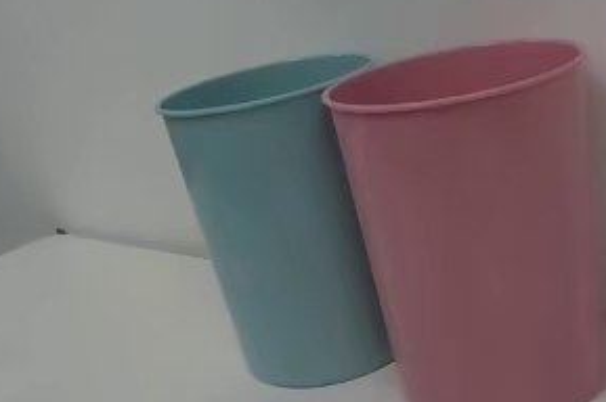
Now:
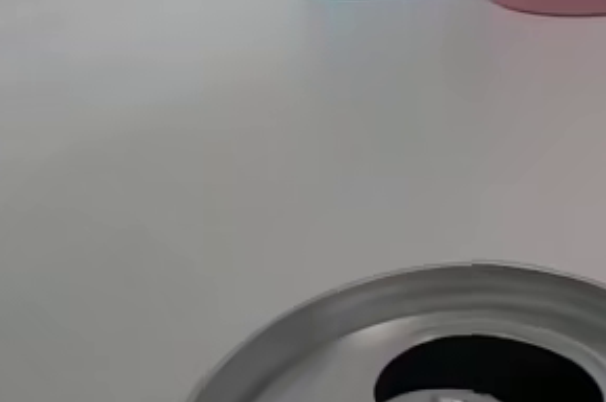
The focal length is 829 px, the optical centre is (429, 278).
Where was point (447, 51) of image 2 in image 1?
out of view
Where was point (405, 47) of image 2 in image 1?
out of view
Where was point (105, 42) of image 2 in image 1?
out of view
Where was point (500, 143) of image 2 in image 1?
out of view
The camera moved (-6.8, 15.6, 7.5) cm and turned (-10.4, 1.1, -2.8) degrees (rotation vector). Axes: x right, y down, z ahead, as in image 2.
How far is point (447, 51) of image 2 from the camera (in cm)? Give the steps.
Same point in image 1: out of view, so can't triangulate
Estimated depth ≈ 45.6 cm
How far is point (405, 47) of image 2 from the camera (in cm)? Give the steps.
Same point in image 1: out of view, so can't triangulate
Estimated depth ≈ 47.1 cm
